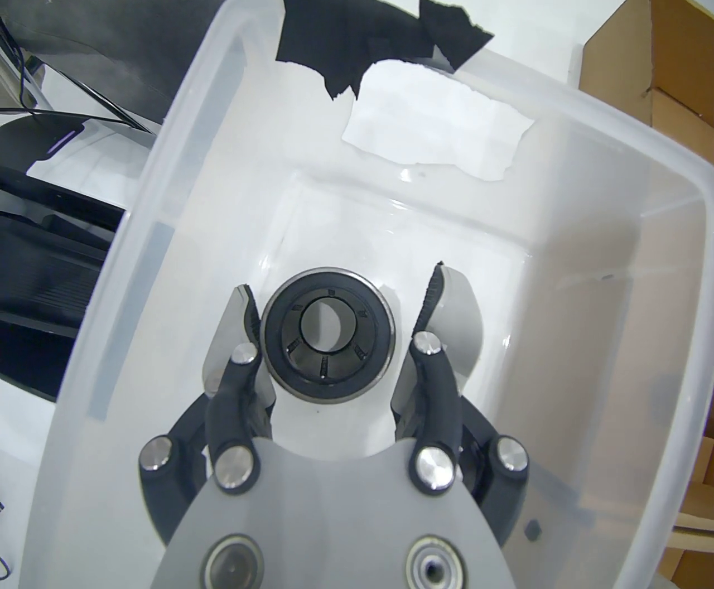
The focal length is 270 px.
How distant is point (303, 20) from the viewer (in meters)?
0.085

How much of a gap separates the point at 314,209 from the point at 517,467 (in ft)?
0.527

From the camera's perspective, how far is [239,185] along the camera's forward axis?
0.556 feet

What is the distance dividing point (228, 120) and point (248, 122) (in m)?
0.021

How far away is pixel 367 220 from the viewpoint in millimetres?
176

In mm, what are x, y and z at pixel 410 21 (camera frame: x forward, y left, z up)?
(78, -20, 83)

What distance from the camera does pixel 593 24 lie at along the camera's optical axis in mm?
199

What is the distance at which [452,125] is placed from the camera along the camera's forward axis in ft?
0.350

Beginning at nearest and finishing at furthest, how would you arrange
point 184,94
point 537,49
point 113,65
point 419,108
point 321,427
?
point 184,94 < point 419,108 < point 321,427 < point 537,49 < point 113,65

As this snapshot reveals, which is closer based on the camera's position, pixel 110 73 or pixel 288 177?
pixel 288 177

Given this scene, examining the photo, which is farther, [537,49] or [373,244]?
[537,49]

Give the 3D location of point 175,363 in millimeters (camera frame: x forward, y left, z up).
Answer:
(159, 105, -48)

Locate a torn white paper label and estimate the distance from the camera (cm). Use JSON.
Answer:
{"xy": [435, 134], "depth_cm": 11.5}

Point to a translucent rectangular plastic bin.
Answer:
(641,235)

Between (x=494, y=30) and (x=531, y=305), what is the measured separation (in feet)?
0.718

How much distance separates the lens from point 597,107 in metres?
0.082

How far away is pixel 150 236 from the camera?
7.3cm

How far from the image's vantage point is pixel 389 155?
140 mm

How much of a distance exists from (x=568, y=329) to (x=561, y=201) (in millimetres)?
67
